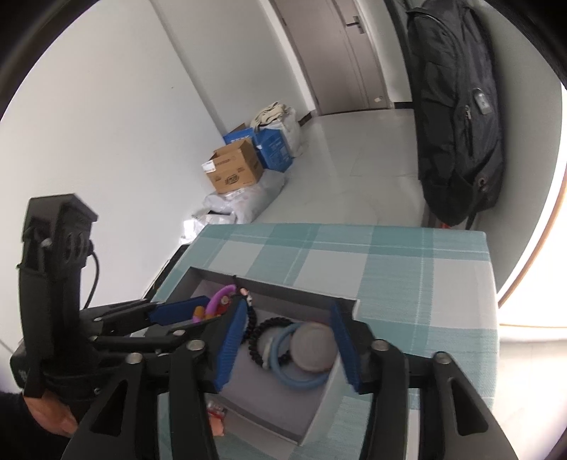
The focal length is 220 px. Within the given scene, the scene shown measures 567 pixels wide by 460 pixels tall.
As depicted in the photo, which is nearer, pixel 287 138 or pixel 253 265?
pixel 253 265

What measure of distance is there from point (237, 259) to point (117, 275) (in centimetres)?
90.7

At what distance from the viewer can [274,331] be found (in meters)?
0.201

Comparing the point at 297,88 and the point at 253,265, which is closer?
the point at 253,265

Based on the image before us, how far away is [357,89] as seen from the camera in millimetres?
1778

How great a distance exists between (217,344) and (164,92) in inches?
51.85

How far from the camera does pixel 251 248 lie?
0.306m

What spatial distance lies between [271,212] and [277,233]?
0.837m

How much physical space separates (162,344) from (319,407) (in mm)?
91

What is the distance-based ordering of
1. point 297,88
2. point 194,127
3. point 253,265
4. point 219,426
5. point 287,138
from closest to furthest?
point 219,426 → point 253,265 → point 194,127 → point 287,138 → point 297,88

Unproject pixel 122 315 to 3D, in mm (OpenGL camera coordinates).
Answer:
(-132, -54, -129)

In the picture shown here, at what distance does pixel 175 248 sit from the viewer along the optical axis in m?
1.082

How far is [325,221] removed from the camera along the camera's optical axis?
3.100 ft

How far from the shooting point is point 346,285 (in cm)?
21.4

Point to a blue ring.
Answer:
(301,384)

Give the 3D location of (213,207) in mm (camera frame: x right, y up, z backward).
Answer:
(-425, 217, -1176)

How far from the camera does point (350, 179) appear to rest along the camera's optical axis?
1099 millimetres

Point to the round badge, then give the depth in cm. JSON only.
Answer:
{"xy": [314, 348], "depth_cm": 15.8}

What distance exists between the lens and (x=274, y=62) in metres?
1.539
